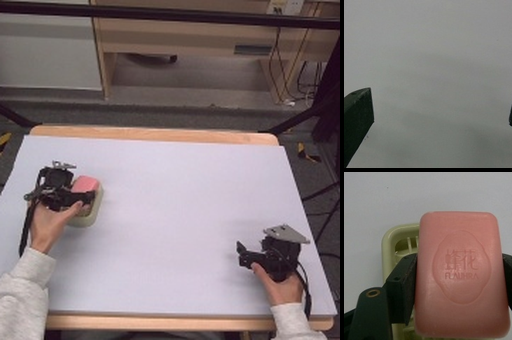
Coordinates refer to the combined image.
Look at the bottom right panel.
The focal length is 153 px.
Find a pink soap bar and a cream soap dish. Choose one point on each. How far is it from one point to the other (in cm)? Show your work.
Pink soap bar: pixel (461, 277), depth ≈ 7.4 cm
Cream soap dish: pixel (398, 240), depth ≈ 15.3 cm
Offset in the image plane ≈ 5.9 cm
Depth offset = 15.3 - 7.4 = 7.9 cm
Straight-line distance = √(offset in the image plane² + depth offset²) = √(5.9² + 7.9²) = 9.9 cm
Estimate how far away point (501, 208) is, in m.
0.211
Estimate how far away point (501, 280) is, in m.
0.077
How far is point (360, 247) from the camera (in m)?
0.172
